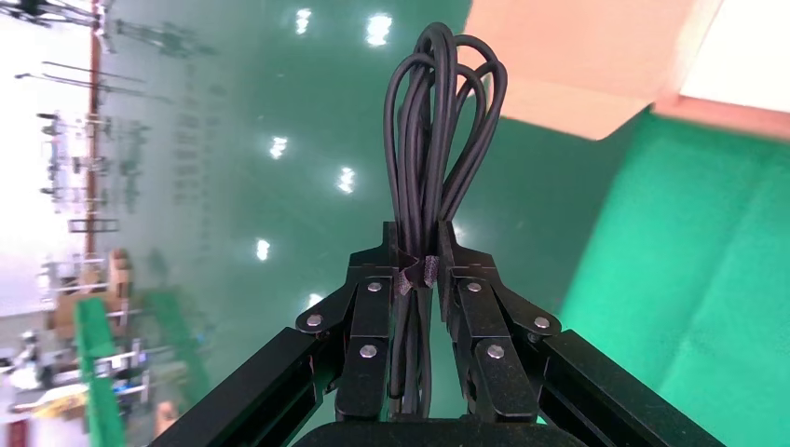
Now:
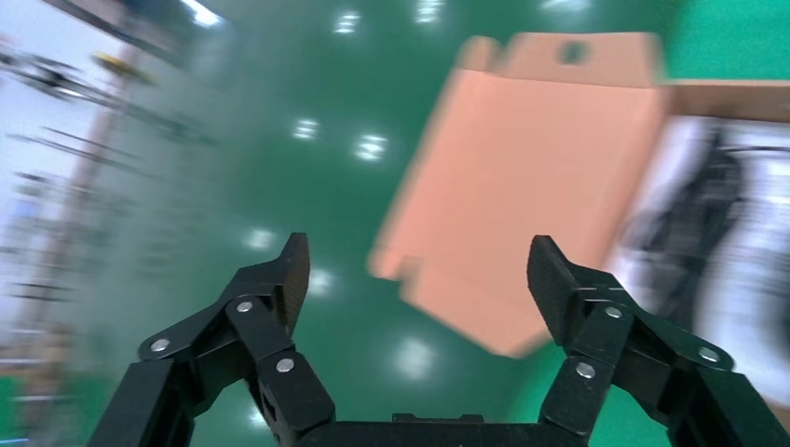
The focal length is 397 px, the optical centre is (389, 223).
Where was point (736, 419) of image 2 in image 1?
on the gripper
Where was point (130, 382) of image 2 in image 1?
on the gripper
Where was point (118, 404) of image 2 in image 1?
on the gripper
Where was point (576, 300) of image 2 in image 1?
on the gripper
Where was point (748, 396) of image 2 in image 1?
on the gripper
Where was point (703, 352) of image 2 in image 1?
on the gripper
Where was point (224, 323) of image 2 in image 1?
on the gripper
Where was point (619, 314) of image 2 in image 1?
on the gripper
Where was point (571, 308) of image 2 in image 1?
on the gripper
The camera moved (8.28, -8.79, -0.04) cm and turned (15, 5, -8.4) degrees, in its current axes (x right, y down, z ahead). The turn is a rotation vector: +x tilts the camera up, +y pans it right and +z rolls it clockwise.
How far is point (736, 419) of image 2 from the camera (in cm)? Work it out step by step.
Same point in image 1: it moves with the camera, so can't triangulate
Estimated depth ~ 8.1 cm
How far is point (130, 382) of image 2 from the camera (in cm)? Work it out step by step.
Same point in image 1: it moves with the camera, so can't triangulate
Estimated depth ~ 8.5 cm
